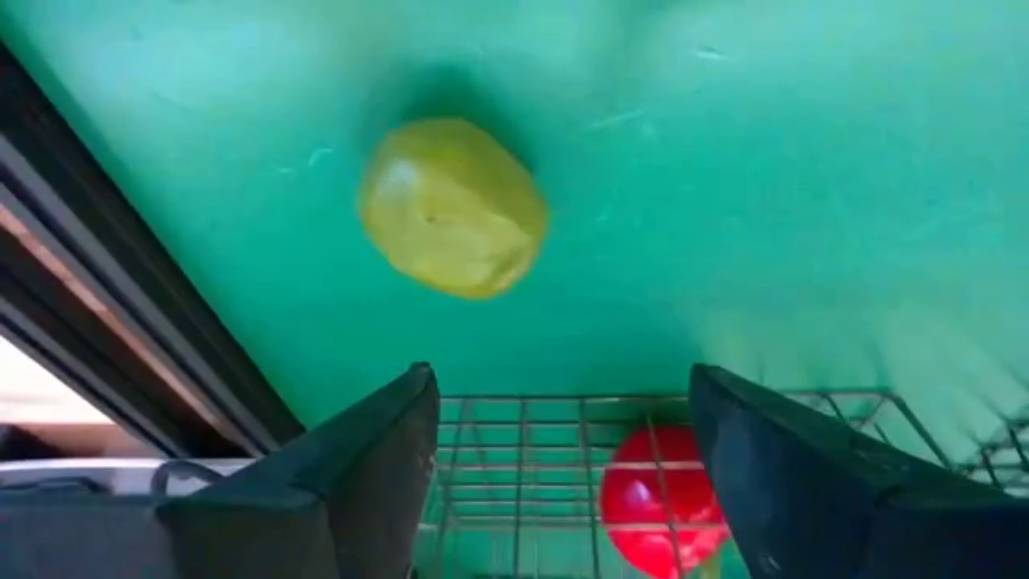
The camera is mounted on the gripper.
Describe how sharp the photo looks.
somewhat soft and blurry

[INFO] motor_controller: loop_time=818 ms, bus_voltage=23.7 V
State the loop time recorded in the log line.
818 ms

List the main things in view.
yellow-green round object, red object, wire basket, green surface, dark gripper fingers, dark frame at left

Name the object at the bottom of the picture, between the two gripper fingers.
a wire basket with a red object inside

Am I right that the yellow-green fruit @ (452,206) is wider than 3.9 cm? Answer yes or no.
yes

